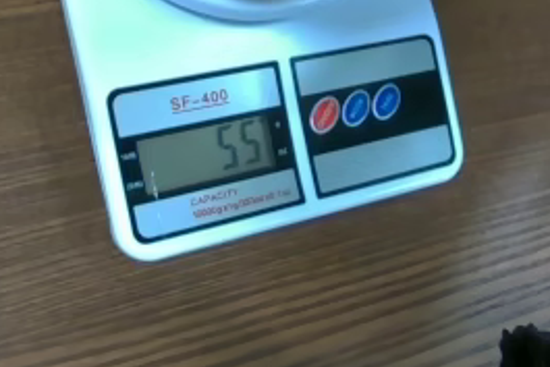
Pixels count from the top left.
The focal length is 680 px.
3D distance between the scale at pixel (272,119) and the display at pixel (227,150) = 2.2 centimeters
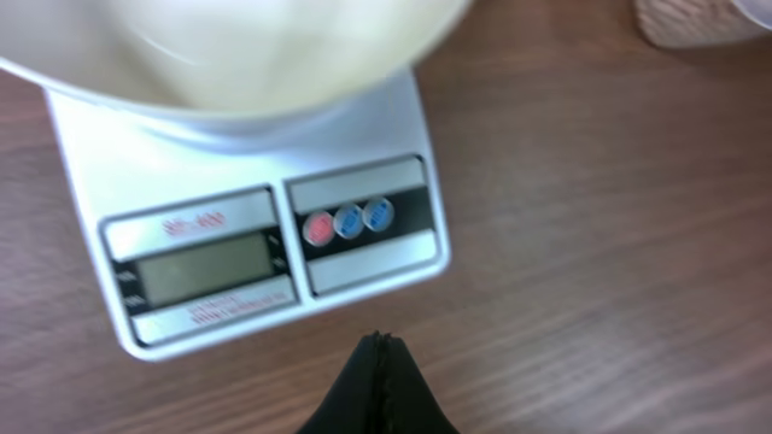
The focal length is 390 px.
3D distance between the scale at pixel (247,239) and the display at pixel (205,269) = 2.1 centimeters
